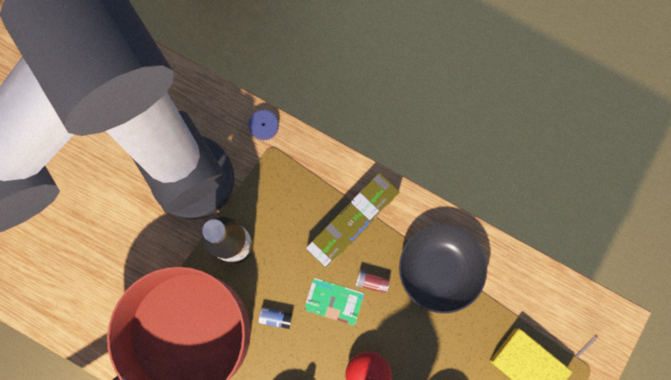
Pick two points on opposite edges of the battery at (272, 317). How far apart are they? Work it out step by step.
Actual size ≈ 5.0 cm
Edges: (259, 314), (290, 321)
Size in the image = √((290 - 259)² + (321 - 314)²) = 32 px
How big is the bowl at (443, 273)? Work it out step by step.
Actual size ≈ 14.0 cm
Edges: (443, 225), (443, 313)
Size in the image = 313 - 225 = 88 px
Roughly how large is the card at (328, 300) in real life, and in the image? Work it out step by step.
Actual size ≈ 8.5 cm
Edges: (308, 294), (358, 309)
Size in the image = √((358 - 308)² + (309 - 294)²) = 52 px
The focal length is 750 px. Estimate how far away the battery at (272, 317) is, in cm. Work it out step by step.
Depth = focal length × actual size / size in the image = 750 × 5.0 / 32 = 117.2 cm
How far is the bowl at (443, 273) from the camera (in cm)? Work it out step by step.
Depth = focal length × actual size / size in the image = 750 × 14.0 / 88 = 119.3 cm
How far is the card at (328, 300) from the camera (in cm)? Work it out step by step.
Depth = focal length × actual size / size in the image = 750 × 8.5 / 52 = 122.6 cm
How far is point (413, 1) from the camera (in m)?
2.073
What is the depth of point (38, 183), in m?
0.773
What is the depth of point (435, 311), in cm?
117.2
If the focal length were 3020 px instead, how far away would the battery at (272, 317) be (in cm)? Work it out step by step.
Depth = focal length × actual size / size in the image = 3020 × 5.0 / 32 = 471.9 cm
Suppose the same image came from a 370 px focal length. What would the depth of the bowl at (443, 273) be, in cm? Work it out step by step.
Depth = focal length × actual size / size in the image = 370 × 14.0 / 88 = 58.9 cm
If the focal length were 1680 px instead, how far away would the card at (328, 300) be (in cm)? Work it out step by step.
Depth = focal length × actual size / size in the image = 1680 × 8.5 / 52 = 274.6 cm
